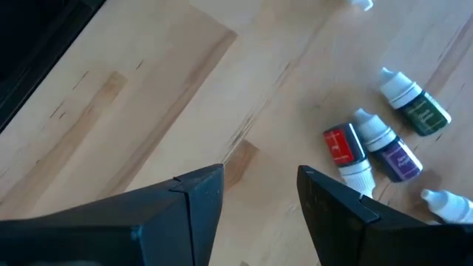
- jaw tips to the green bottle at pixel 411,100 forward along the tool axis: 4 centimeters
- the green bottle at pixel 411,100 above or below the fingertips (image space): above
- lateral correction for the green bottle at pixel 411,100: right
